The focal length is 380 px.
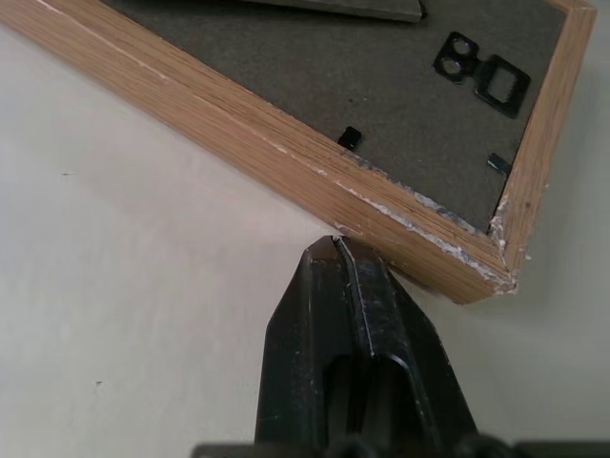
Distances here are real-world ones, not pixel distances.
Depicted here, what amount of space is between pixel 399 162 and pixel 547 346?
0.070 m

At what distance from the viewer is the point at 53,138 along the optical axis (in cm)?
10.5

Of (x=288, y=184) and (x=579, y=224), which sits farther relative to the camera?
(x=579, y=224)

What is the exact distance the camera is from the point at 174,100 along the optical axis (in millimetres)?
96

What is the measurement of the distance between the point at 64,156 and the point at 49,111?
16 millimetres

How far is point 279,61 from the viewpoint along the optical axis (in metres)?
0.099

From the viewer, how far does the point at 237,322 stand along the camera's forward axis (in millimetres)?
95

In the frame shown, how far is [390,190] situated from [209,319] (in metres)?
0.055

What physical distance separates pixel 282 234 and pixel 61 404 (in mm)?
65

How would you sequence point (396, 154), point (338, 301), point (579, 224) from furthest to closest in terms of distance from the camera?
point (579, 224) → point (396, 154) → point (338, 301)

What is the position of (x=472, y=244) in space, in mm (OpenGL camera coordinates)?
(38, -3, -84)

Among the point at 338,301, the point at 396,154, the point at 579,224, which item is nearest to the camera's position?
the point at 338,301

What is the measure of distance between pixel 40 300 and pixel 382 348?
0.081 meters

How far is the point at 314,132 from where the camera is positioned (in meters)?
0.091

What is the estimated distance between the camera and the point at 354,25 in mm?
110

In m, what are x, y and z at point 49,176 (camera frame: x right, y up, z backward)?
(-0.069, 0.015, -0.101)

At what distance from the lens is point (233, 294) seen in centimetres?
9.8

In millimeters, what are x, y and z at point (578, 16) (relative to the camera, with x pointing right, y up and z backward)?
(97, 76, -132)

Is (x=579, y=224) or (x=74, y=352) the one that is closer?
(x=74, y=352)

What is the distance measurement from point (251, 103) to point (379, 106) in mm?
34

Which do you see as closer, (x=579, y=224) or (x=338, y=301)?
(x=338, y=301)

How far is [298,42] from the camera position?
103 millimetres

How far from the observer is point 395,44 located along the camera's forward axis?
11.0 centimetres
